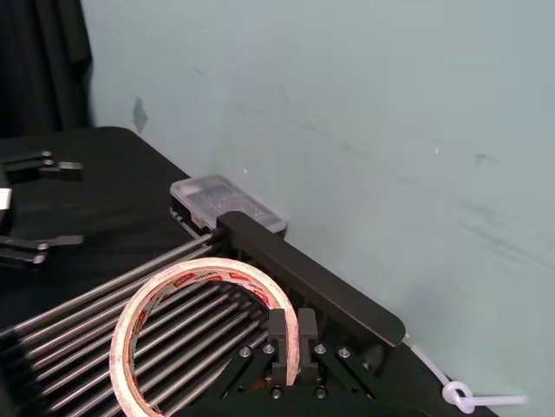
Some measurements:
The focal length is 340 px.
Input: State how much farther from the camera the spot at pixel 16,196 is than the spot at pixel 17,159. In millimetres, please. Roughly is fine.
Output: 208 mm
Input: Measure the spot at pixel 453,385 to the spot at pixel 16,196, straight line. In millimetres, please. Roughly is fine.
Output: 615 mm
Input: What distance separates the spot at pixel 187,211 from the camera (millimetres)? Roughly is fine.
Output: 465 mm
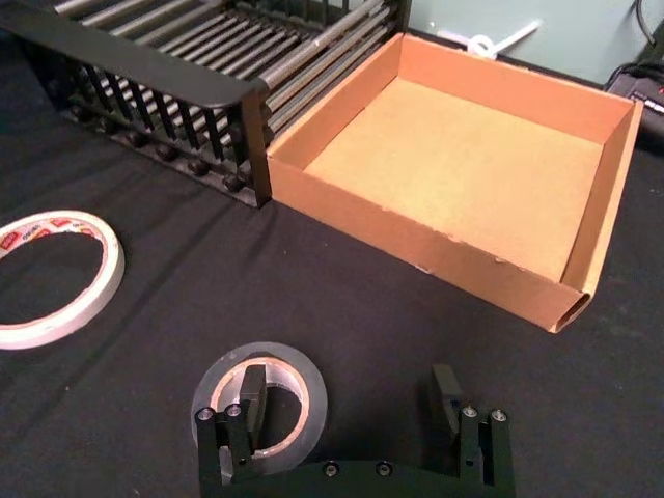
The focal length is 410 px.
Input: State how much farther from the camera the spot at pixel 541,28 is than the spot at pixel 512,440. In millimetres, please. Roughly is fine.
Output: 197 mm
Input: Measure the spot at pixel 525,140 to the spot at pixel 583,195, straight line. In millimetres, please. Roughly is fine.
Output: 68 mm
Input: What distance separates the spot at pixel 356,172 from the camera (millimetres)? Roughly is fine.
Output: 307 mm
